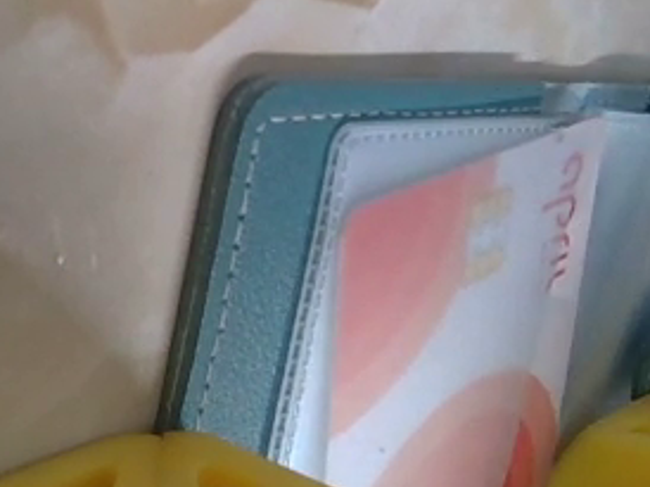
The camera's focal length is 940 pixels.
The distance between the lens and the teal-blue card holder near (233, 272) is 9 centimetres.
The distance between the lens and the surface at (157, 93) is 8 centimetres.
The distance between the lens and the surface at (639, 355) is 19 centimetres.
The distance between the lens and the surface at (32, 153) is 7 centimetres.
